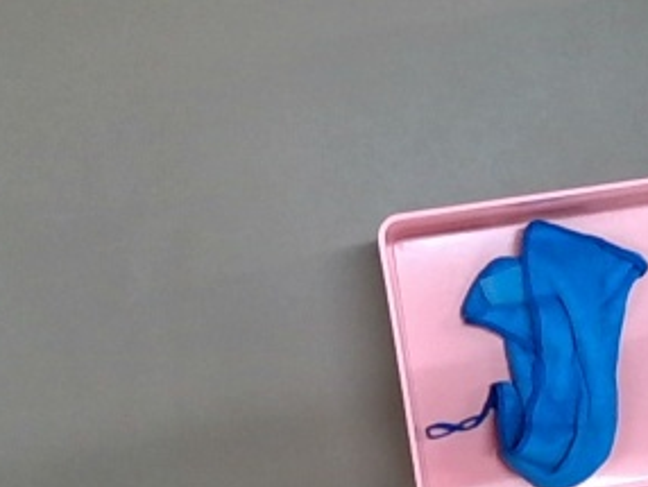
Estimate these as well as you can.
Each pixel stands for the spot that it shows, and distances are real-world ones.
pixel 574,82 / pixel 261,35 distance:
23.3 centimeters
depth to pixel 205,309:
66.3 centimeters
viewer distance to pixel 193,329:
66.3 centimeters
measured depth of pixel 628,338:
64.2 centimeters
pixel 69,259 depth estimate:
67.0 centimeters
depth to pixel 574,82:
65.1 centimeters
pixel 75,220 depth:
67.0 centimeters
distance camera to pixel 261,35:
66.5 centimeters
